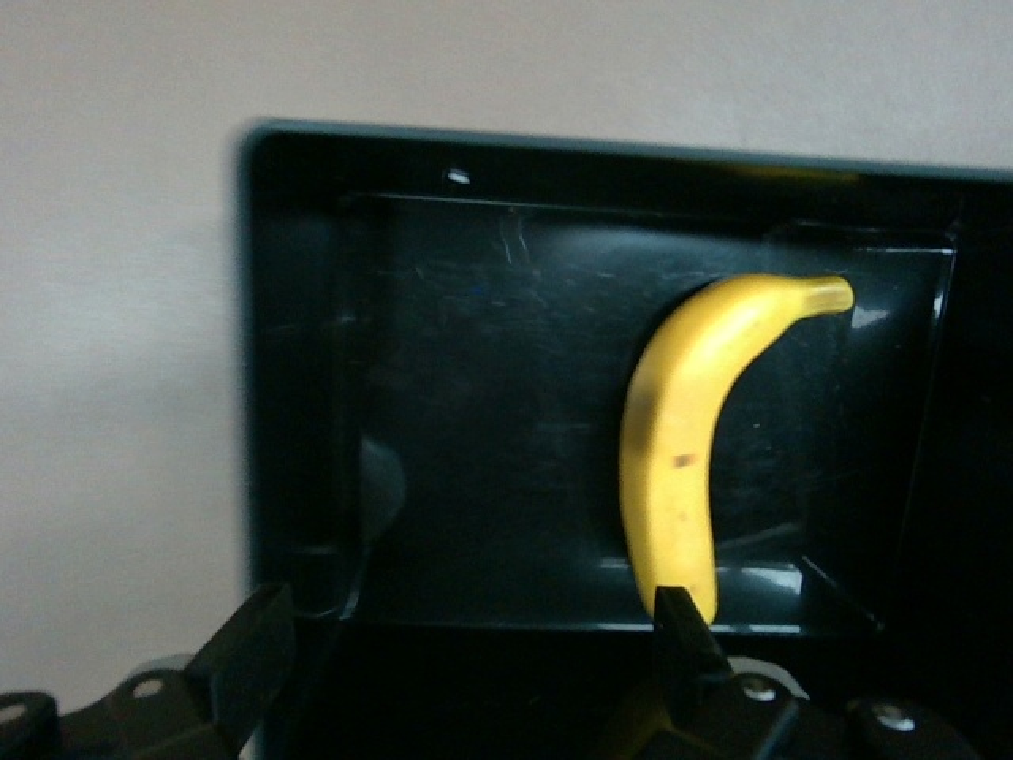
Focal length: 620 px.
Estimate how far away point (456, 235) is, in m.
0.291
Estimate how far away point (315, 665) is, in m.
0.284
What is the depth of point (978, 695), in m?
0.280
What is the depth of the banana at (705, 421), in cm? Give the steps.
Physical size: about 15.6 cm
Edge pixels: (636, 580), (770, 276)
Size in the image = sqrt((770 - 636)^2 + (580 - 276)^2) = 332 px
Depth = focal length * physical size / size in the image = 620 * 15.6 / 332 = 29.1 cm
